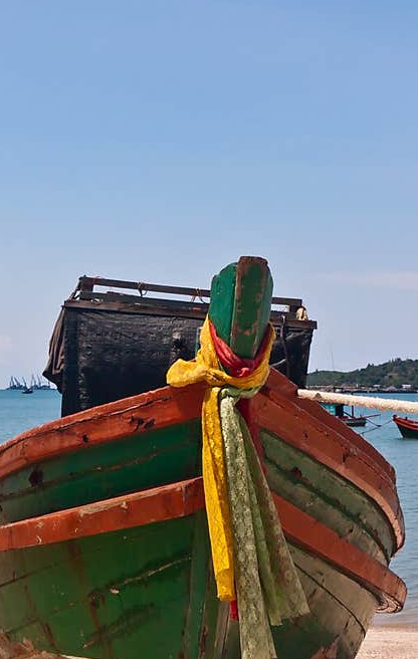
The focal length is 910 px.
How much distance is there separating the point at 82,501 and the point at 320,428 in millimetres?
1274

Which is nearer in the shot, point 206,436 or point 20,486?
point 206,436

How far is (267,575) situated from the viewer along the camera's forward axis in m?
4.20

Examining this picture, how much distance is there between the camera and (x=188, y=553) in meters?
4.30

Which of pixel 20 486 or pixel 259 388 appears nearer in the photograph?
pixel 259 388

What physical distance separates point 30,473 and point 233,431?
1.38 metres

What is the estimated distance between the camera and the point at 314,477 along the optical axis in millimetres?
4772

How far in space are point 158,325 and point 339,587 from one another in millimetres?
3964

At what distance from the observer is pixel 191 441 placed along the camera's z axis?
4297 mm

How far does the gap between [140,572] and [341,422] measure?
4.72ft

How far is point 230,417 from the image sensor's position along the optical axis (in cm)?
414

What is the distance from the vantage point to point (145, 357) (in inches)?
340

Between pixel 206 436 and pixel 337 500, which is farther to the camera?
pixel 337 500

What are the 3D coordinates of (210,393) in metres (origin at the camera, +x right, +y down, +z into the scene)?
(0.00, 0.30, 4.21)

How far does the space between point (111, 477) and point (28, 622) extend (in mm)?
1296

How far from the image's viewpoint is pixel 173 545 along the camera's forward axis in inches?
170

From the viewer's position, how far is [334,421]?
4.94 m

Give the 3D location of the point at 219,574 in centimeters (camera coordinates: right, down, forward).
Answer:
(4, 110, 408)

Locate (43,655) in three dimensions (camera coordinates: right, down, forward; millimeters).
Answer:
(-957, 1893, 5184)

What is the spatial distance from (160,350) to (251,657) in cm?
478

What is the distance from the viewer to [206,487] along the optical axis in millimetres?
4157
